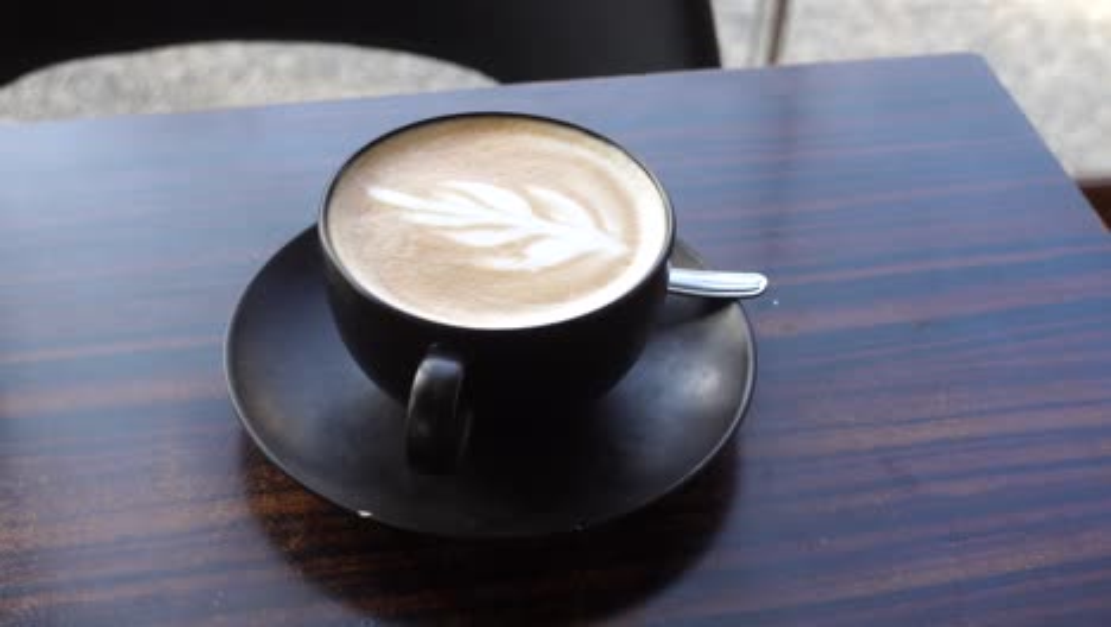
Which measures more along its longest side: the coffee or the black saucer?
the black saucer
How much jaw opening does the black ceramic cup require?
9.5 cm
How wide does the hand have to open to take the cup handle?
1.5 cm
Between the coffee at [497, 222] and the black ceramic cup at [485, 355], how far is it?
6.2 cm
Let me know the depth of the cup handle.
48.6 cm
If I drew a straight line from the cup handle at [437, 414] to the black saucer at [506, 452], how long would it be?
5.2 cm
